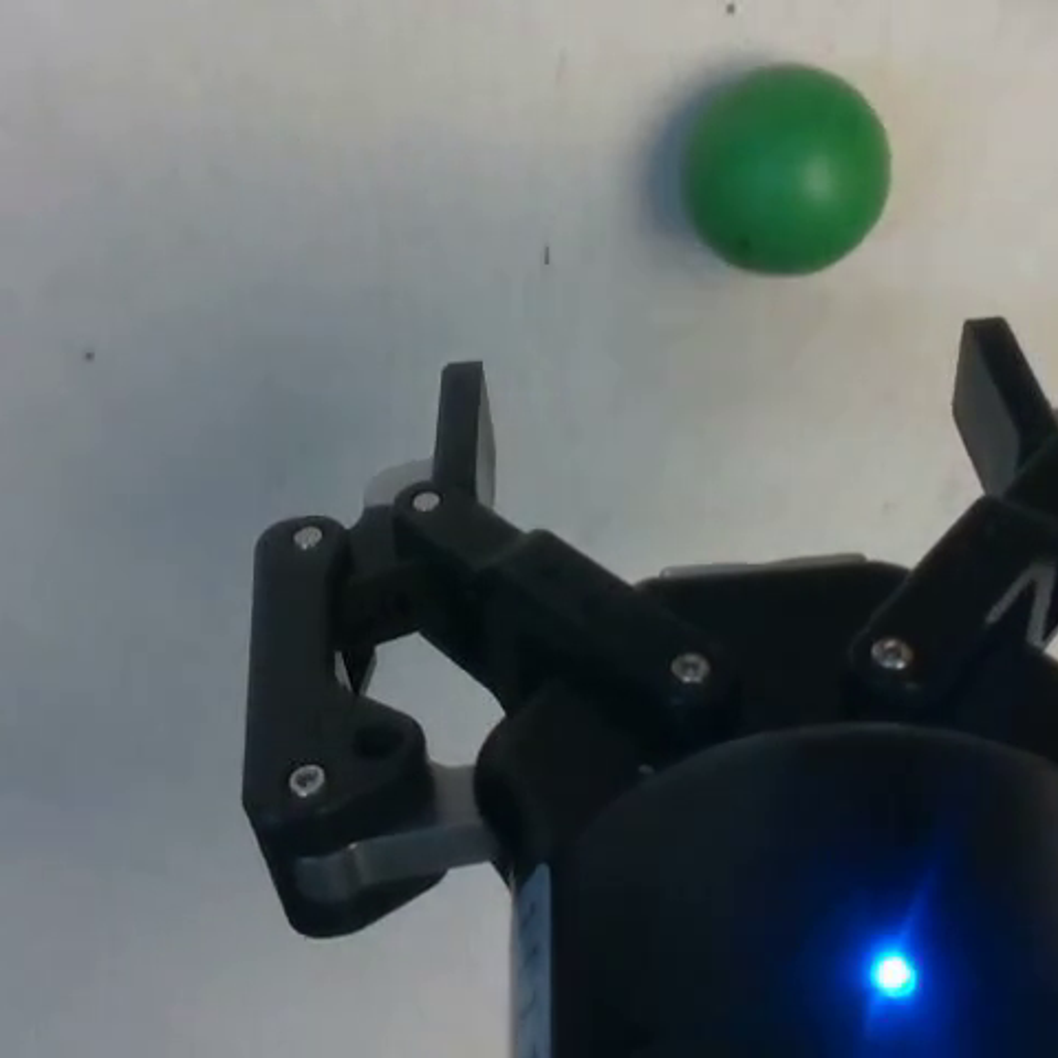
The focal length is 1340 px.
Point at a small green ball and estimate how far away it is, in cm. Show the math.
Position in the image: (787, 166)
Endpoints: (679, 169), (891, 169)
Span in the image = 891 - 679 = 212 px
Actual span ≈ 4.3 cm
Distance from the camera = focal length * actual span / span in the image = 1340 * 4.3 / 212 = 27.2 cm
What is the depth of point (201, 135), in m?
0.296
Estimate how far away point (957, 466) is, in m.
0.365
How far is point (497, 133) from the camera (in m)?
0.299
